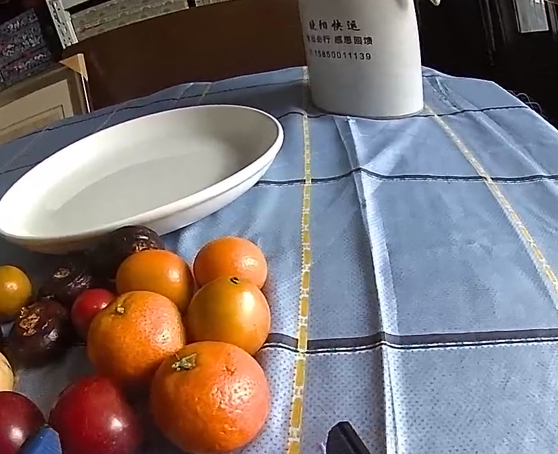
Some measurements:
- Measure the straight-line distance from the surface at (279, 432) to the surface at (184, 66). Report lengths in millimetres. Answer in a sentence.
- The Euclidean distance from the surface at (279, 432) to the surface at (184, 66) measures 1228 mm.
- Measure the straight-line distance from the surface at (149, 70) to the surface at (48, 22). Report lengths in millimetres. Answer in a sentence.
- The Euclidean distance from the surface at (149, 70) to the surface at (48, 22) measures 455 mm.
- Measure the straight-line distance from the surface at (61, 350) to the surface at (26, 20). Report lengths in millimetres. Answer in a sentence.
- The Euclidean distance from the surface at (61, 350) to the surface at (26, 20) measures 1485 mm.
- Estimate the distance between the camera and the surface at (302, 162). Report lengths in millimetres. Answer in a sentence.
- Seen from the camera, the surface at (302, 162) lies at a depth of 346 mm.
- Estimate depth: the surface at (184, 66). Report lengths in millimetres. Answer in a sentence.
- The range from the camera to the surface at (184, 66) is 1177 mm.
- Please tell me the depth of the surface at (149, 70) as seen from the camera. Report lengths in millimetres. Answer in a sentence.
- From where the picture was taken, the surface at (149, 70) is about 1179 mm away.
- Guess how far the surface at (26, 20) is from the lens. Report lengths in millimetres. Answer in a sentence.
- From the lens, the surface at (26, 20) is about 1117 mm away.
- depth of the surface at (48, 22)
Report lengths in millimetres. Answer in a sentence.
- The surface at (48, 22) appears at a camera distance of 1133 mm.
